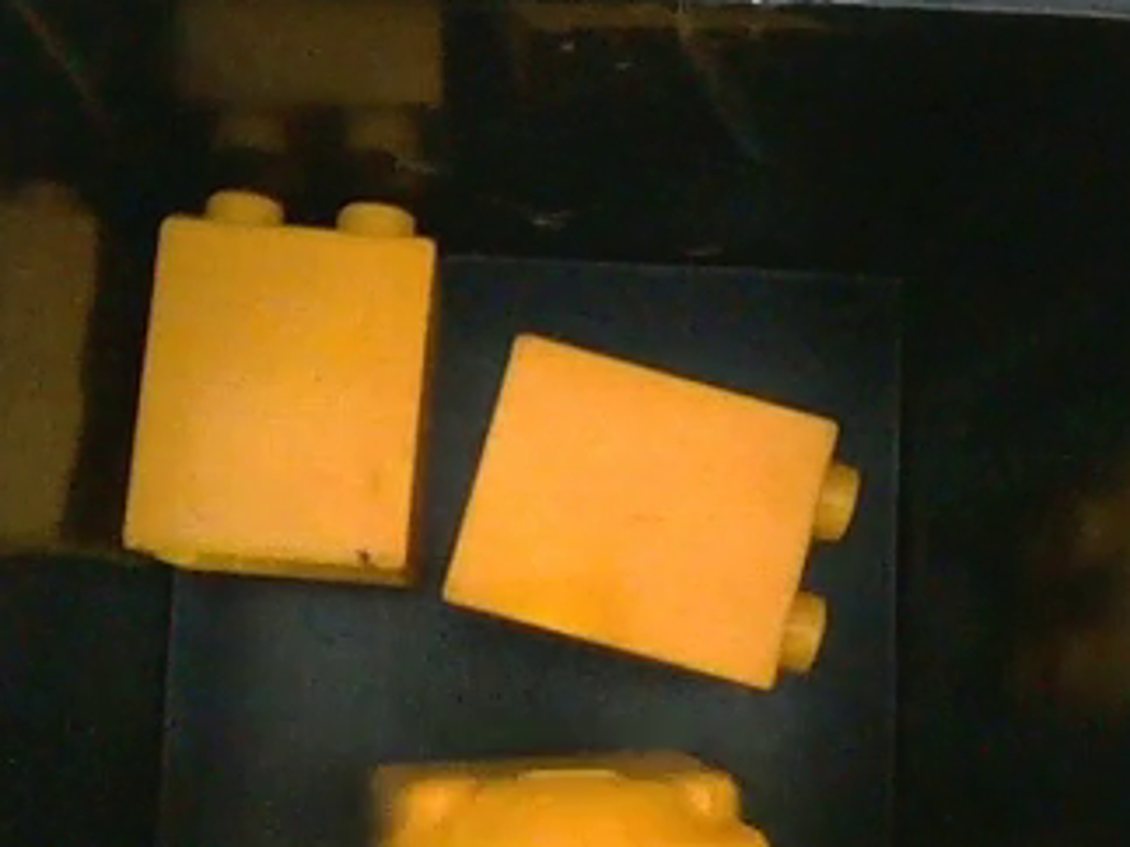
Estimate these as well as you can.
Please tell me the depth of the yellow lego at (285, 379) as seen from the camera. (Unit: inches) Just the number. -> 6.1
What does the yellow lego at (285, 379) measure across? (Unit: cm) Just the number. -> 3.1
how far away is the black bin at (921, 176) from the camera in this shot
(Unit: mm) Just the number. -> 151
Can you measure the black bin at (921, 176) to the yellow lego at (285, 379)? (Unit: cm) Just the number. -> 7.4
